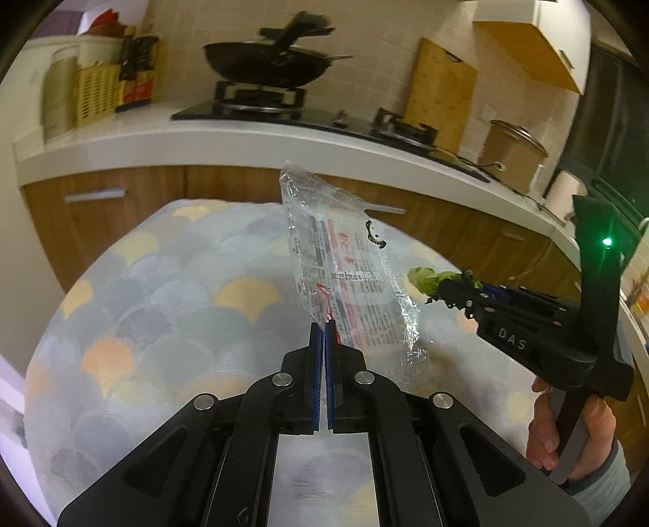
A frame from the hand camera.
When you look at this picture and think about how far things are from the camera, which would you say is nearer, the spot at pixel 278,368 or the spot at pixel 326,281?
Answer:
The spot at pixel 326,281 is closer.
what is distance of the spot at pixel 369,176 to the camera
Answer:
That's 36.5 centimeters.
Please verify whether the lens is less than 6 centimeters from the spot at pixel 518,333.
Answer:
No.
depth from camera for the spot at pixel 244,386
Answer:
It's 16.2 centimeters away.
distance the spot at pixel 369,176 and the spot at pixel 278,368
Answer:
About 30.6 centimeters, straight-line.
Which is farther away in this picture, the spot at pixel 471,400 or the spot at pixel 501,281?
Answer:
The spot at pixel 501,281 is deeper.
